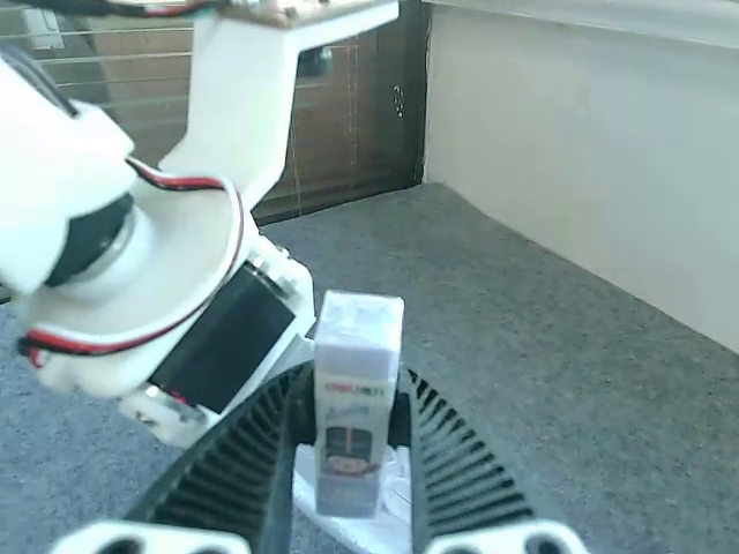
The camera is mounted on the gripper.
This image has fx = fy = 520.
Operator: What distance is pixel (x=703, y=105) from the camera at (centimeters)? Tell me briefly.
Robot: Maybe 43 cm.
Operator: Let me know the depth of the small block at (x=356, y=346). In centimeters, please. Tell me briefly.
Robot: Estimated at 10 cm.
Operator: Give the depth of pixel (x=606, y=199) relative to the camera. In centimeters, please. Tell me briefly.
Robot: 54 cm, roughly.
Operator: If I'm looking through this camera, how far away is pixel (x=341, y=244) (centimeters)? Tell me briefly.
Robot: Roughly 63 cm from the viewpoint.
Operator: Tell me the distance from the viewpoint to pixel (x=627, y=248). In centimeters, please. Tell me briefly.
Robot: Roughly 53 cm from the viewpoint.
